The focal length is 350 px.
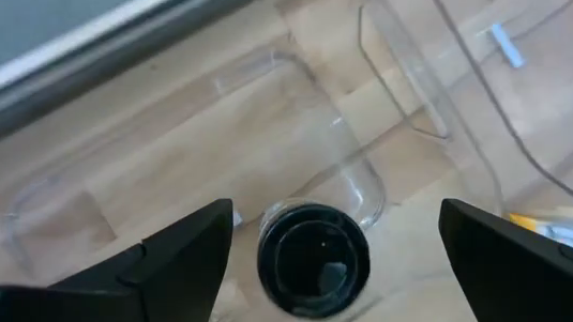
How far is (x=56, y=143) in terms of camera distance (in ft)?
0.784

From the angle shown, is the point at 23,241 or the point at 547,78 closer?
the point at 23,241

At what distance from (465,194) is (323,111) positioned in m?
0.121

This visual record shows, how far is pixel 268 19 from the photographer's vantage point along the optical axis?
9.95 inches

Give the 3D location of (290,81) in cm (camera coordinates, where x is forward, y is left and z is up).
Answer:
(25.0, -0.3, 5.7)

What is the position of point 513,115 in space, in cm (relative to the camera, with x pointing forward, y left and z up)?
(25.5, -17.5, 3.6)

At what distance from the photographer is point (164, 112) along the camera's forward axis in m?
0.244

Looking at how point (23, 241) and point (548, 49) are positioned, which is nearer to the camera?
point (23, 241)

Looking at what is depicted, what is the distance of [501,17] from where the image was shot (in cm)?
26.2

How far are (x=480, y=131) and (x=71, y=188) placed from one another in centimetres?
29.2

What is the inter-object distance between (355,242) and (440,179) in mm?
143

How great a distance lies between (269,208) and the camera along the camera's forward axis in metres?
0.241

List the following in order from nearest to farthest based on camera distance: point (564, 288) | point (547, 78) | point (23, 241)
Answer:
1. point (564, 288)
2. point (23, 241)
3. point (547, 78)

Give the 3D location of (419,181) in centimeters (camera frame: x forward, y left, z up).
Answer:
(24.8, -9.7, -1.5)

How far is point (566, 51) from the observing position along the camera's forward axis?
0.860 ft

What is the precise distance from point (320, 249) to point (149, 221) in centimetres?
14.7

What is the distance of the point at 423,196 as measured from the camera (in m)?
0.247

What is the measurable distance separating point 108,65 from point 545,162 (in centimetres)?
32.7

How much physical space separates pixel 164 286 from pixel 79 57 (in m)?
0.219

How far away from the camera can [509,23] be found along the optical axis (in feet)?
0.859

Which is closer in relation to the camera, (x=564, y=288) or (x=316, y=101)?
(x=564, y=288)

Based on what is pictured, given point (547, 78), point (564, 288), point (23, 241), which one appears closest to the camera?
point (564, 288)

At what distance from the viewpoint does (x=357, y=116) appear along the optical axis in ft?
0.820
